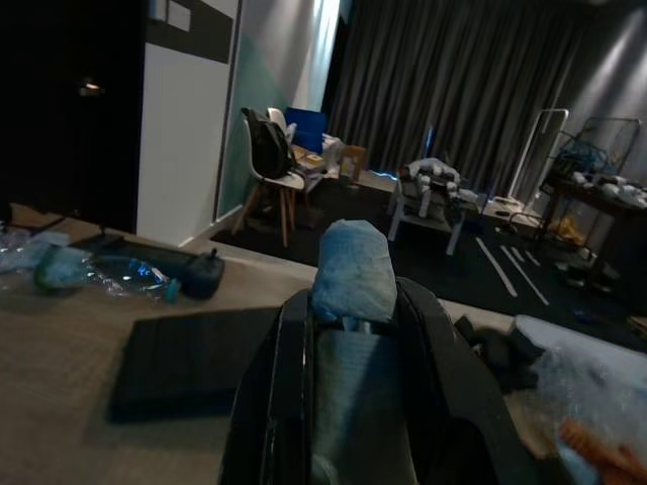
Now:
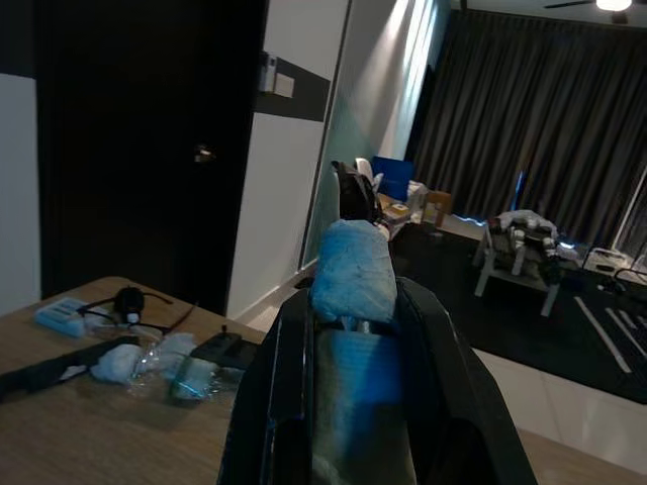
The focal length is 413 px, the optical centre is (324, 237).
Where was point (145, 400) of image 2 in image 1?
[10, 292]
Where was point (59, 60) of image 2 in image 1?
out of view
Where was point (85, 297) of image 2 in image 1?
out of view
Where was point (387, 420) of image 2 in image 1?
on the gripper
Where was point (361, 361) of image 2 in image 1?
moved
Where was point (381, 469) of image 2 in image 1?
on the gripper
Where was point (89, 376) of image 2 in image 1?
out of view
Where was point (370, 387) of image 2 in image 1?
moved
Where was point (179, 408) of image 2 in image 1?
[51, 297]
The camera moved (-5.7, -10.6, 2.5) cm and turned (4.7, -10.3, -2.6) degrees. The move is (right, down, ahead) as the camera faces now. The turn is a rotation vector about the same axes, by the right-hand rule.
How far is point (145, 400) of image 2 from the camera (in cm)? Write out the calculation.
Match in image 1: (10, 292)
Lens distortion: small
Without the rotation = (10, 292) rotated by (-4.7, 10.3, 2.6) degrees = (109, 308)
Parallax in y = 308 - 400 = -92 px
Pixels from centre = 308 - 237 = 71 px
Depth = (focal length * move down - pixels from centre * move ahead) / parallax = (413 * (-10.6) - 71 * 2.5) / (-92) = (-4377.8 - 177.5) / (-92) = -4555.3 / (-92) = 49.5 cm
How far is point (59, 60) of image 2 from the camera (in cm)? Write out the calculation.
Match in image 1: out of view, so can't triangulate
Depth by eye ≈ 84.8 cm
